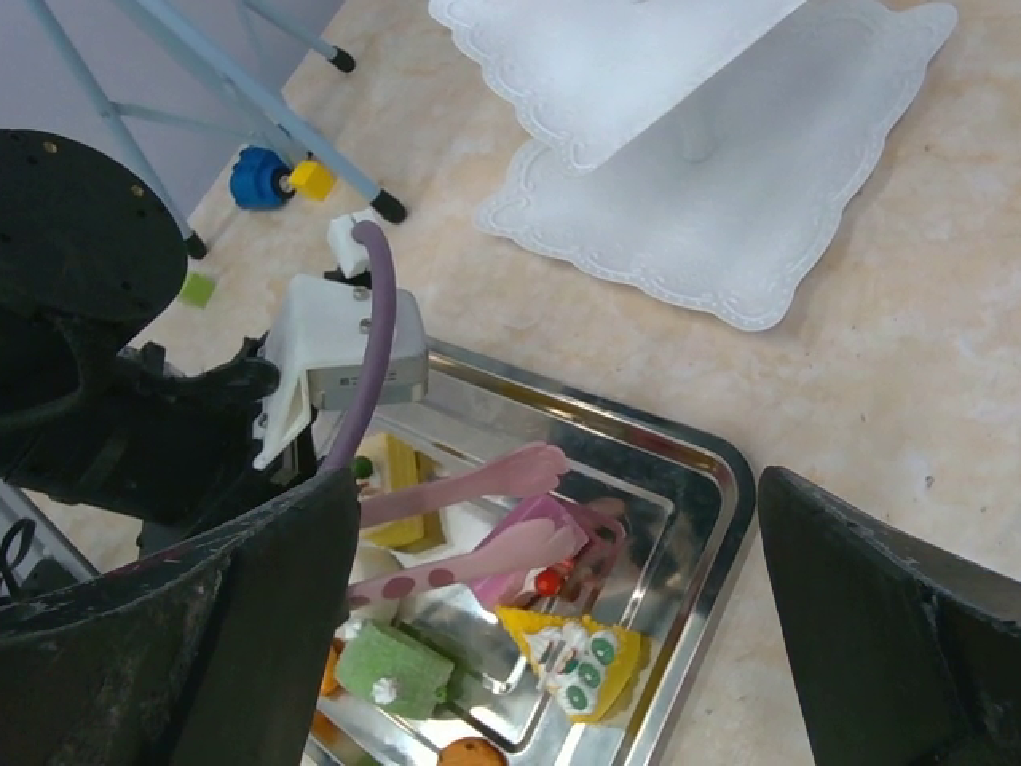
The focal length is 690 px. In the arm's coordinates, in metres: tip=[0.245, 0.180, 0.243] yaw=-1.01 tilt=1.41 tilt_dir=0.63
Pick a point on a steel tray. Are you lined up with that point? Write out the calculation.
Steel tray: pixel (658, 471)
Where the gripper would land, going straight down: (749, 648)
Error right in the picture ≈ -0.038 m
Error up in the picture ≈ 0.096 m
Picture right, in the arm's axes = (cos(yaw), sin(yaw)) = (cos(-1.01), sin(-1.01)) = (0.532, -0.847)
Picture up, in the arm's axes = (-sin(yaw), cos(yaw)) = (0.847, 0.532)
Move = error right × picture right + error up × picture up = -0.038 × (0.532, -0.847) + 0.096 × (0.847, 0.532) = (0.061, 0.083) m
New position = tip + move = (0.245, 0.180) + (0.061, 0.083) = (0.306, 0.263) m
Length of the move = √(0.061² + 0.083²) = 0.103 m
Lined up (within 0.02 m)? 0.103 ≥ 0.02, so no
